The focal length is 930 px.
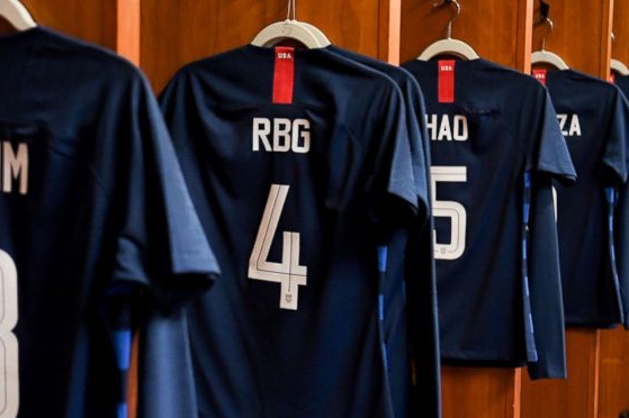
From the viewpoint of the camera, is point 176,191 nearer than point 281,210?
Yes

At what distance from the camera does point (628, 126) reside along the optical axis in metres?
3.37

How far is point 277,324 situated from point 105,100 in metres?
0.85

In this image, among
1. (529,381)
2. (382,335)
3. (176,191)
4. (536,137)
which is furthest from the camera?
(529,381)

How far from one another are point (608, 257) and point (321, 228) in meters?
1.65

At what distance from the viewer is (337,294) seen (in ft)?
6.32

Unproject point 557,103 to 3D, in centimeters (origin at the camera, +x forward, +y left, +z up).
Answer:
(328, -83, 36)

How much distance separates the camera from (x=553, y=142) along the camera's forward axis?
2555 mm

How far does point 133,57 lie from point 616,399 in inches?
146

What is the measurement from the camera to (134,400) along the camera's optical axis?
1344mm

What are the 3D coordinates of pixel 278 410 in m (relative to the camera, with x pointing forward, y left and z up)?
(1.95, 0.08, -0.42)

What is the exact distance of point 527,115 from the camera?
257cm

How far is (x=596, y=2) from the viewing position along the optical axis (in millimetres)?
3505

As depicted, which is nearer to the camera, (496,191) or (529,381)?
(496,191)

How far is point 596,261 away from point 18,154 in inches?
97.2

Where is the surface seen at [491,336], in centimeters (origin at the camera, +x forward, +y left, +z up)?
(261, -48, -35)

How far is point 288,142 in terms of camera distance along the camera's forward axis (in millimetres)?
1927

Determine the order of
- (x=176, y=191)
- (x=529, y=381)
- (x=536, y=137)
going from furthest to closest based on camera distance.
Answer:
1. (x=529, y=381)
2. (x=536, y=137)
3. (x=176, y=191)

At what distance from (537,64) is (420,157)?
1844 mm

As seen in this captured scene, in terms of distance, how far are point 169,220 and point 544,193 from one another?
5.49 ft

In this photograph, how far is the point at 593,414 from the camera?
347 centimetres

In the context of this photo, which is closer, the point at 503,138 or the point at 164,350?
the point at 164,350

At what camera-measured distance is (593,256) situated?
3.29m
